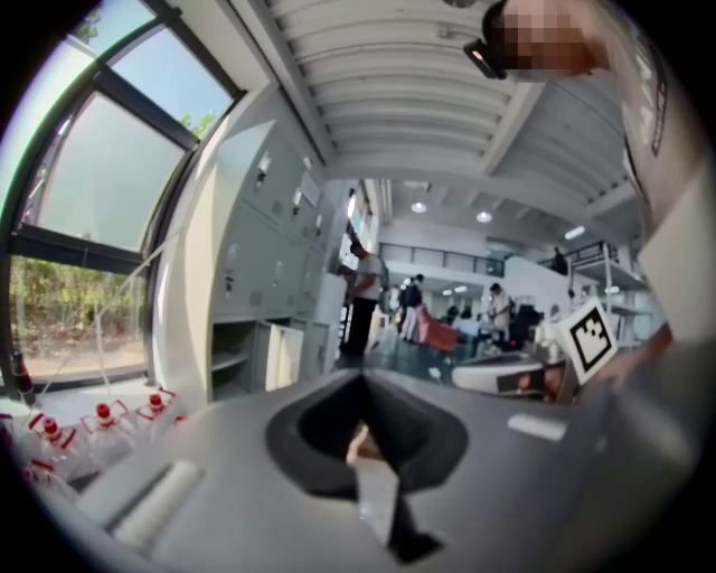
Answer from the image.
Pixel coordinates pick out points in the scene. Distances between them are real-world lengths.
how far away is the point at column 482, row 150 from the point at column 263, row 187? The point at column 263, row 187 and the point at column 482, row 150 are 224 centimeters apart.
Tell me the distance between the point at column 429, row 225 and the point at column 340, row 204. The distance from the point at column 429, row 225 to the point at column 340, row 204 is 428 centimeters.
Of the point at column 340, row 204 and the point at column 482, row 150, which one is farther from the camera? Of the pair the point at column 482, row 150 and the point at column 340, row 204, the one farther out is the point at column 340, row 204.
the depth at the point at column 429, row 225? The camera is separated from the point at column 429, row 225 by 567 centimeters.
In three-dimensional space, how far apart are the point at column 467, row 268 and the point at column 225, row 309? Measured in 3D, the distance from the point at column 467, row 268 to the point at column 225, row 309 is 648 centimeters.
